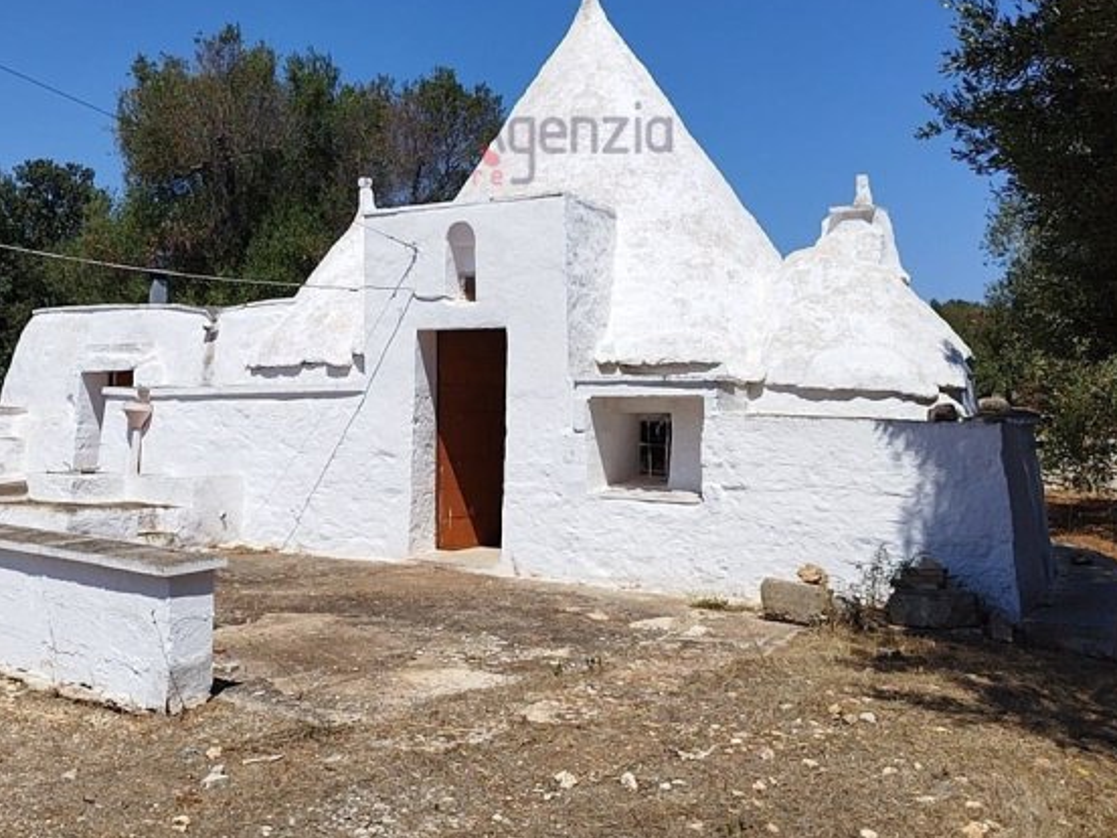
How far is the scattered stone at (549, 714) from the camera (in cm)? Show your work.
Endpoints: (521, 714), (577, 715)
True span ≈ 33.0 cm
Span in the image = √((577 − 521)² + (715 − 714)²) = 56 px
Focal length ≈ 1110 px
Depth = focal length × true span / span in the image = 1110 × 33.0 / 56 = 654.1 cm
